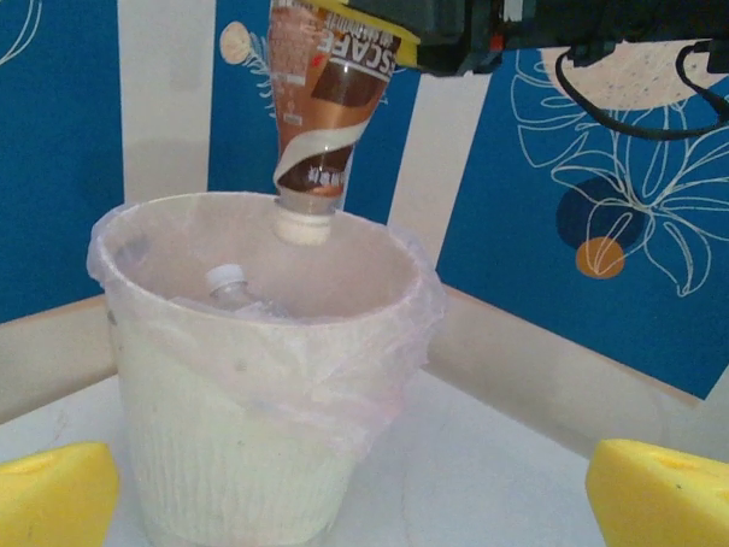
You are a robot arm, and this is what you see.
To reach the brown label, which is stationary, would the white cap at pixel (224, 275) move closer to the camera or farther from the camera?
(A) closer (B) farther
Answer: A
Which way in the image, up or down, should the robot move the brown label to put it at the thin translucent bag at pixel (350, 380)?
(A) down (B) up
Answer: A
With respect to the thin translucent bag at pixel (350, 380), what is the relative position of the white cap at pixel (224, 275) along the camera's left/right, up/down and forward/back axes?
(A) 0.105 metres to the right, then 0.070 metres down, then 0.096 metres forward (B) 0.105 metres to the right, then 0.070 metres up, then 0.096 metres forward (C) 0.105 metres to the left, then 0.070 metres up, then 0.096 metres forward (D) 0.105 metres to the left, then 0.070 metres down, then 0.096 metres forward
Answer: C
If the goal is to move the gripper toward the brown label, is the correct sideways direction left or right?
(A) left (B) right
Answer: A
